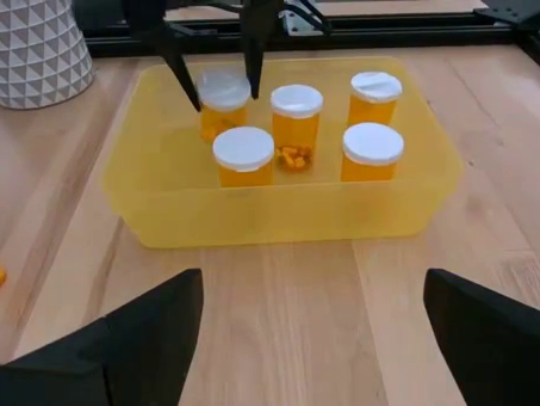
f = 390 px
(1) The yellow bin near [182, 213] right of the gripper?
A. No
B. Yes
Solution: A
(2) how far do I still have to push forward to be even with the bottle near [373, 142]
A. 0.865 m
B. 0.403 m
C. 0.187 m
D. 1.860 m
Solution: C
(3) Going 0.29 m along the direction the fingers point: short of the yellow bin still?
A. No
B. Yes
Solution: A
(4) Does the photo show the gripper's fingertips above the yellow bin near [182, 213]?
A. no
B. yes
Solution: A
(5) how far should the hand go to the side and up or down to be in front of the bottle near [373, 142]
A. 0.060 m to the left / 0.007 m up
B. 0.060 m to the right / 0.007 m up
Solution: B
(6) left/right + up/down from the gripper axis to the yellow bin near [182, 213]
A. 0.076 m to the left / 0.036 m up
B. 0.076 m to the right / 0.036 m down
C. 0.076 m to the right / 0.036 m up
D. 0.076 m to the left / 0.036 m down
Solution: D
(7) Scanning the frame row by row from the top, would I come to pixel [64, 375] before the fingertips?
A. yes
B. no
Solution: B
